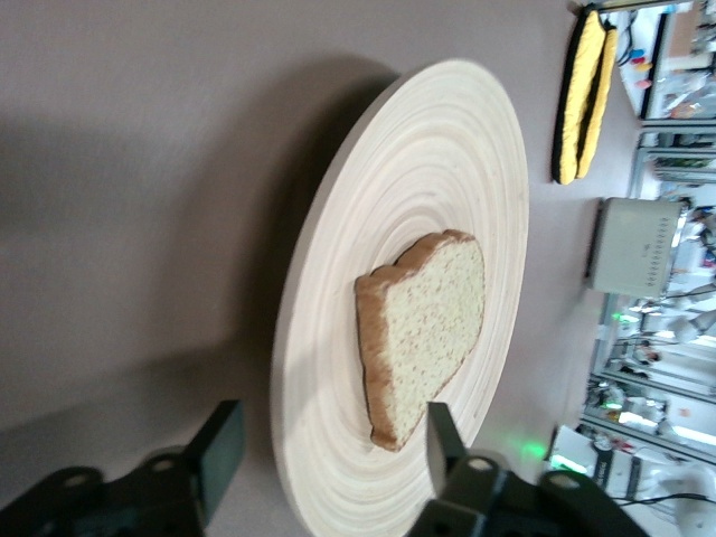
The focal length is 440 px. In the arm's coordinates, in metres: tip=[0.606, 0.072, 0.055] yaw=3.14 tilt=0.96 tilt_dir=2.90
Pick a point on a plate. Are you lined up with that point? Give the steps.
Plate: at (431, 161)
Spot straight below the gripper: (288, 416)
Offset right in the picture ≈ 0.149 m
Offset up in the picture ≈ 0.096 m
Picture right, in the arm's axes = (cos(yaw), sin(yaw)) = (cos(3.14), sin(3.14)) = (-1.000, 0.002)
Picture up, in the arm's axes = (-sin(yaw), cos(yaw)) = (-0.002, -1.000)
Move = offset right × picture right + offset up × picture up = 0.149 × (-1.000, 0.002) + 0.096 × (-0.002, -1.000) = (-0.149, -0.096) m
New position = tip + move = (0.606, 0.072) + (-0.149, -0.096) = (0.457, -0.024) m
Length of the move = √((-0.149)² + (-0.096)²) = 0.177 m
Lined up (within 0.02 m)? 0.177 ≥ 0.02, so no
